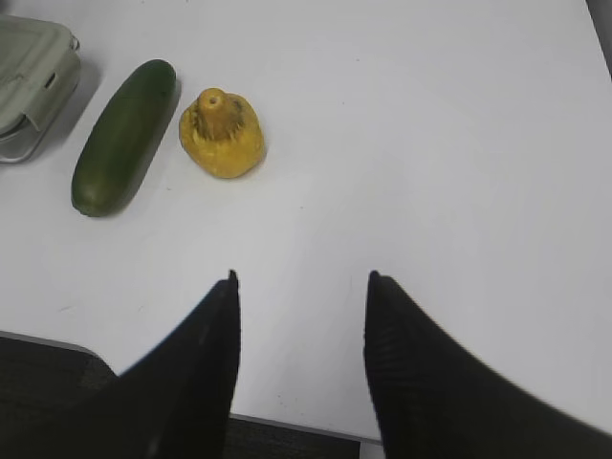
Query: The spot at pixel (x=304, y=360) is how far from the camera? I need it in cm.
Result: 33.4 cm
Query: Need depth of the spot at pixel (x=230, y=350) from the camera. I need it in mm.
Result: 105 mm
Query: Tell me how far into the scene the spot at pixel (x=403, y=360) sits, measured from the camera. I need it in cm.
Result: 8.7 cm
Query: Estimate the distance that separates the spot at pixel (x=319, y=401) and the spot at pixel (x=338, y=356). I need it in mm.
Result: 34 mm
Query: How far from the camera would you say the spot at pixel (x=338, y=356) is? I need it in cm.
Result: 33.8 cm
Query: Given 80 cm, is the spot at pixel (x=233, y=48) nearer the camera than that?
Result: Yes
